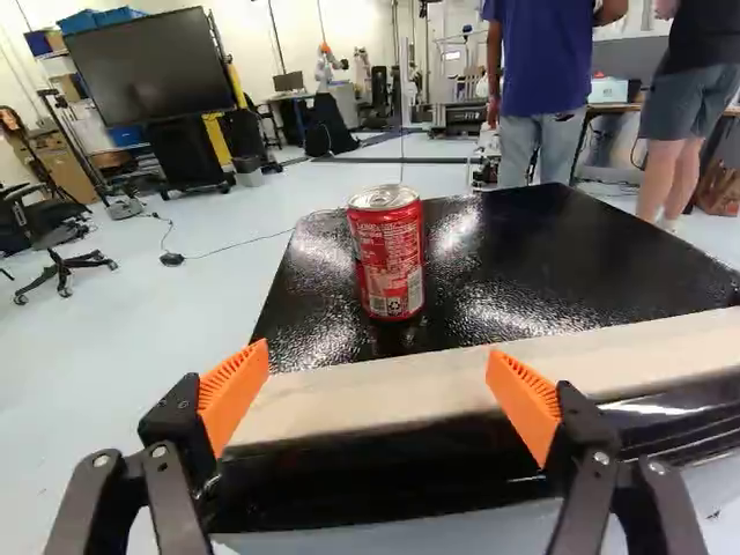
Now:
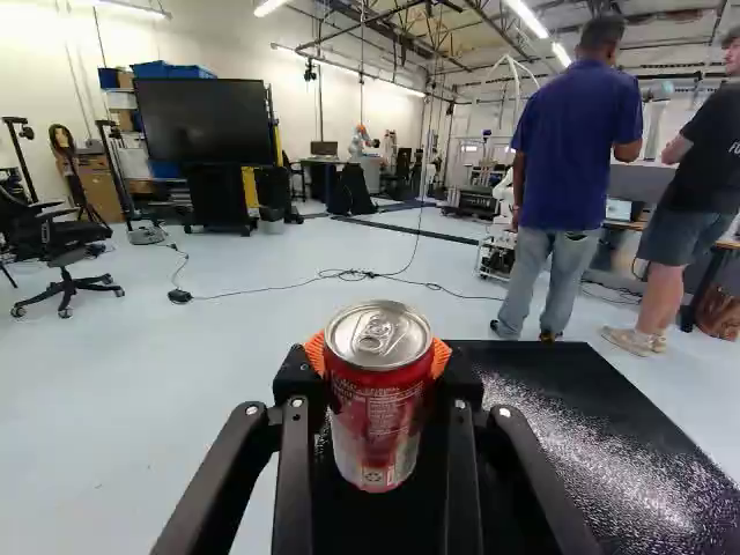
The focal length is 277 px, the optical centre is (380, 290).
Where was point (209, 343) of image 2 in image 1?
[211, 296]
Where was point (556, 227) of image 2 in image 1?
[542, 112]
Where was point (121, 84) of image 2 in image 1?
[54, 47]
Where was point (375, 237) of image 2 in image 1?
[361, 173]
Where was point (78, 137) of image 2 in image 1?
[26, 117]
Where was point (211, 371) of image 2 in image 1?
[217, 319]
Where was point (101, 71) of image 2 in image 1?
[28, 36]
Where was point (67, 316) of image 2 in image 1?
[68, 294]
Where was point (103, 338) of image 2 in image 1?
[108, 307]
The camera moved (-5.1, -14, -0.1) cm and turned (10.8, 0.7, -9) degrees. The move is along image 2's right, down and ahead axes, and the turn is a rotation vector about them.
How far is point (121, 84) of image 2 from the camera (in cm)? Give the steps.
In image 1: (54, 47)
Lens distortion: too large to triangulate
Depth ≈ 368.1 cm
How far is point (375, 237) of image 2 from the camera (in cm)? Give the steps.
In image 1: (361, 173)
Lens distortion: small
Without the rotation = (361, 173) rotated by (-10.8, -0.7, 9) degrees = (372, 229)
Disparity in y = 229 - 237 = -8 px, too small to triangulate
Depth ≈ 415.8 cm
